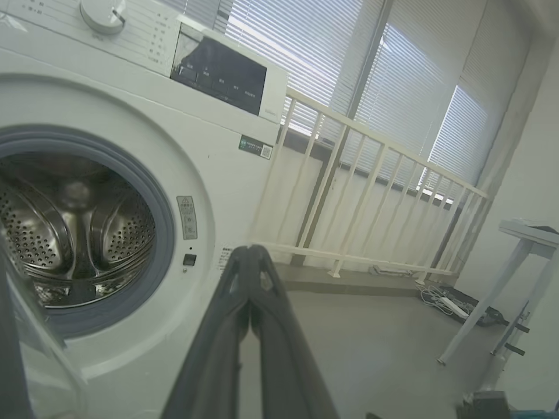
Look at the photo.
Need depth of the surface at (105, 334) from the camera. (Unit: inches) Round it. about 18 inches
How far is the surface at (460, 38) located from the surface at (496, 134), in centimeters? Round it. about 99 centimeters
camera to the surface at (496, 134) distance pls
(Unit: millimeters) about 2538 millimeters
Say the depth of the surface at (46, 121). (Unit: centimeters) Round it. about 31 centimeters
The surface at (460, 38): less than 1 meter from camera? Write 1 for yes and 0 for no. 0
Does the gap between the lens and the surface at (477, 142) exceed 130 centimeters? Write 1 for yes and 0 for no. 1
